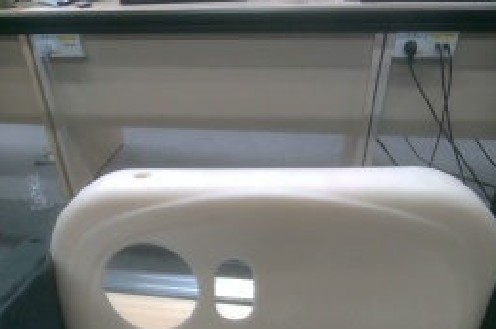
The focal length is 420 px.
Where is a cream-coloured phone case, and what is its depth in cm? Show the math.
Location: (280, 303)
Edges: (64, 307), (485, 307)
Apparent size = 485 - 64 = 421 px
Actual size ≈ 7.8 cm
Distance = focal length * actual size / apparent size = 420 * 7.8 / 421 = 7.8 cm
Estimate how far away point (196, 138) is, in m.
2.249
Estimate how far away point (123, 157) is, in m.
2.098
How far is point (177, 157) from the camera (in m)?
2.077
